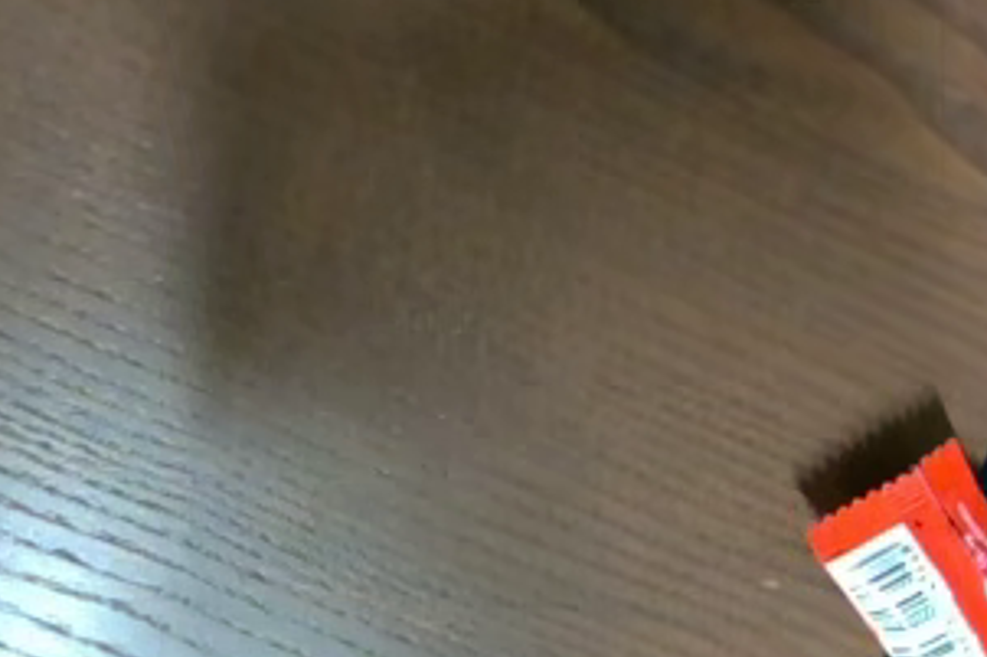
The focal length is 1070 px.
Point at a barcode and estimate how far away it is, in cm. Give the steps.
Location: (887, 576)
Edges: (882, 642), (949, 595)
Apparent size = √((949 − 882)² + (642 − 595)²) = 82 px
Actual size ≈ 1.5 cm
Distance = focal length × actual size ÷ apparent size = 1070 × 1.5 ÷ 82 = 19.6 cm
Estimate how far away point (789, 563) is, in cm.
20.6
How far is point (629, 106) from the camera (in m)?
0.195
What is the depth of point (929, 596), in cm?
19.1
